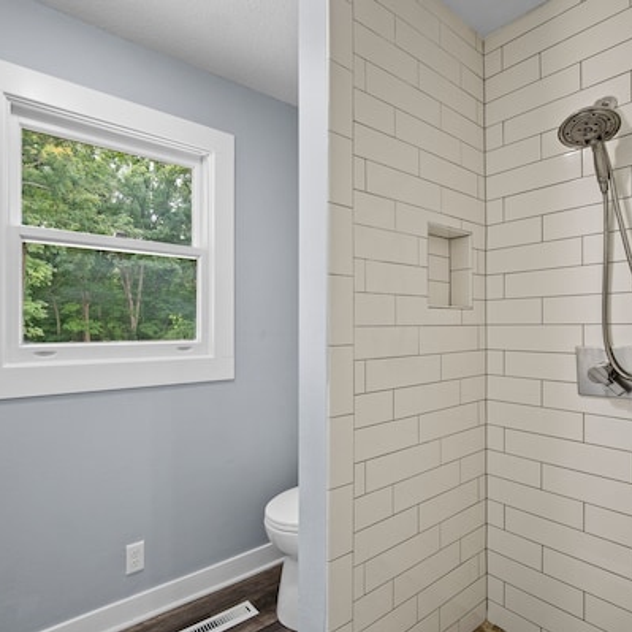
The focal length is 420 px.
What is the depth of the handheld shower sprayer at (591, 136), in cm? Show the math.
Edge pixels: (603, 97), (602, 194)
Real span: about 24.7 cm
Span in pixels = sqrt((603 - 602)^2 + (194 - 97)^2) = 97 px
Depth = focal length * real span / span in pixels = 420 * 24.7 / 97 = 106.9 cm
